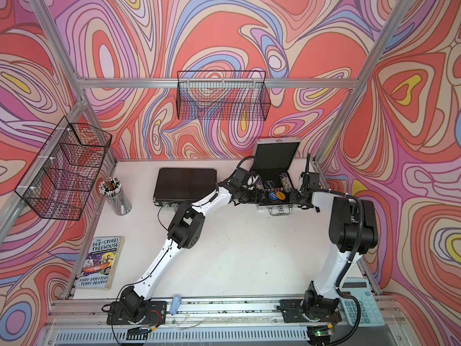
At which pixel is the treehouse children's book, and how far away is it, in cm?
(101, 261), 83.4 cm
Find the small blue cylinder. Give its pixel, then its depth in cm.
(176, 300), 74.1 cm
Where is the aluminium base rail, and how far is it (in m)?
(256, 317), 0.742 m
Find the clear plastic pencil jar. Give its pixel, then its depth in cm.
(110, 186), 91.1 cm
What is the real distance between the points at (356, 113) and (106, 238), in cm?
122.3
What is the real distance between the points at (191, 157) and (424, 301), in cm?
109.5
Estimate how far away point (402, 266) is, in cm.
72.7
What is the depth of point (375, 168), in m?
0.83
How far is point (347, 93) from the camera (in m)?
0.96
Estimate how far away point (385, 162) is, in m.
0.79
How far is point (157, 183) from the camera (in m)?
1.04
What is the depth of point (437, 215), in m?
0.62
